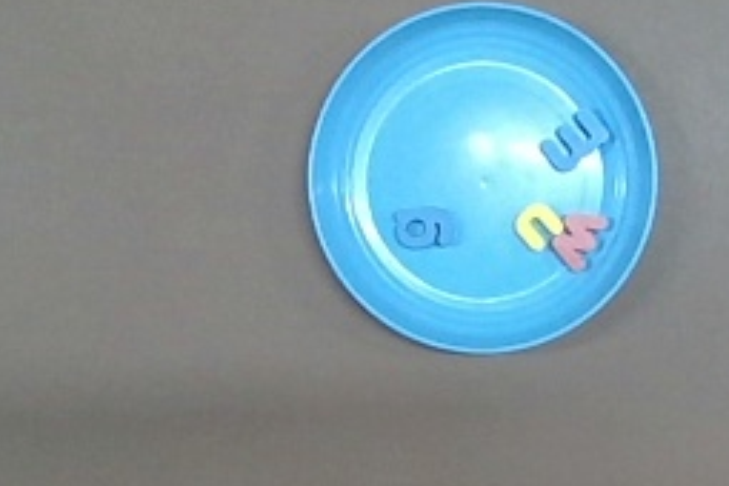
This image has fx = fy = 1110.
1. For someone standing behind the camera and looking the same way, is the sky blue plate at (484, 172) to their left or right?
right
2. Would it be wrong to say the part of the sky blue plate at (484, 172) is in the left half of the picture?
yes
